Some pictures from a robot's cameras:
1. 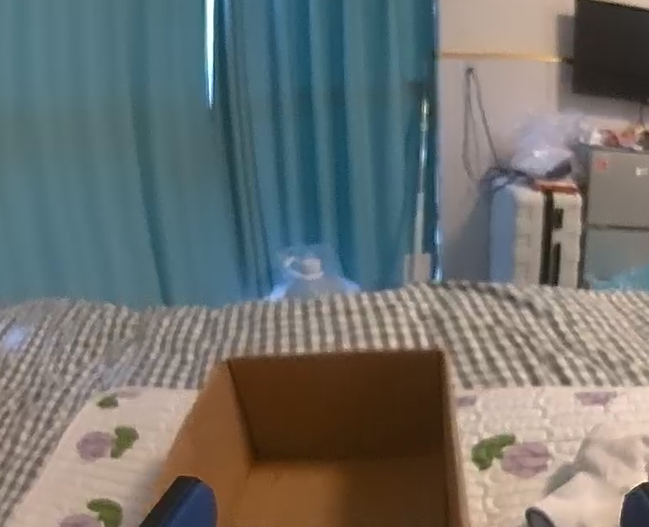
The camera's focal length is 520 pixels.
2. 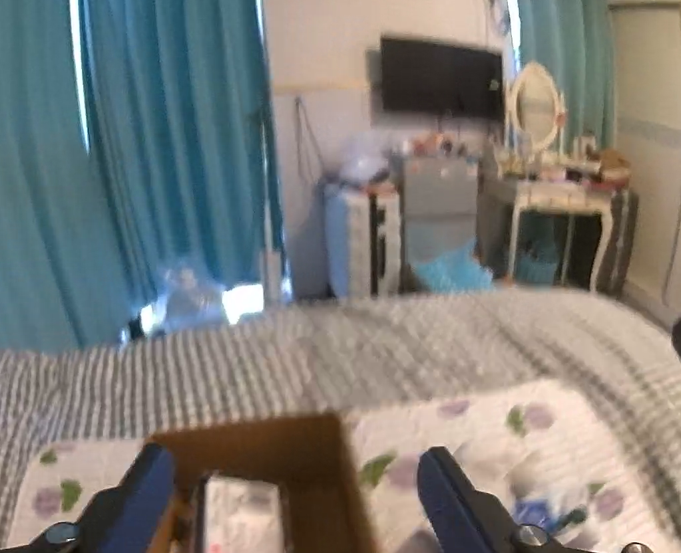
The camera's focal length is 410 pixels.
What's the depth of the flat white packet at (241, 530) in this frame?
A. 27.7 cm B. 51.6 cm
A. 27.7 cm
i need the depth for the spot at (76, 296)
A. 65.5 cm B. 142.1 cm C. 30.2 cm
B. 142.1 cm
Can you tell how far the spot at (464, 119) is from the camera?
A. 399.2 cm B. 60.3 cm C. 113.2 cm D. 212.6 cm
D. 212.6 cm
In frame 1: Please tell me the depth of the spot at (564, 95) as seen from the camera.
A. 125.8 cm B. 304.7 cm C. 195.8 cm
C. 195.8 cm
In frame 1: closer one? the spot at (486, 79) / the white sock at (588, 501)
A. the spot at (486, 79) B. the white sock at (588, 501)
B. the white sock at (588, 501)
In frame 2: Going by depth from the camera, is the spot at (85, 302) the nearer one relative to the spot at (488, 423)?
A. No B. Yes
A. No
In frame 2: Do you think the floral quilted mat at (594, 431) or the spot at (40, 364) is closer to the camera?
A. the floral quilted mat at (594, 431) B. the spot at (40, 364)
A. the floral quilted mat at (594, 431)
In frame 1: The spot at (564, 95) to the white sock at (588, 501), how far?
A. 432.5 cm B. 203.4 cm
B. 203.4 cm
